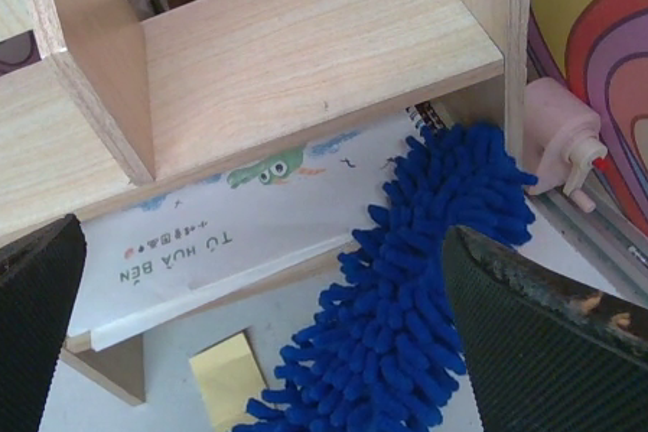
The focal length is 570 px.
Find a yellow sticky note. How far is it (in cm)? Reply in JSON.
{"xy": [227, 372], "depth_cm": 47.5}
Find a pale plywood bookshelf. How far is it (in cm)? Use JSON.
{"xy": [400, 18], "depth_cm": 30.9}
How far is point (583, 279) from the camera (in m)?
0.445
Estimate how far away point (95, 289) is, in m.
0.401
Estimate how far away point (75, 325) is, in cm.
39.0
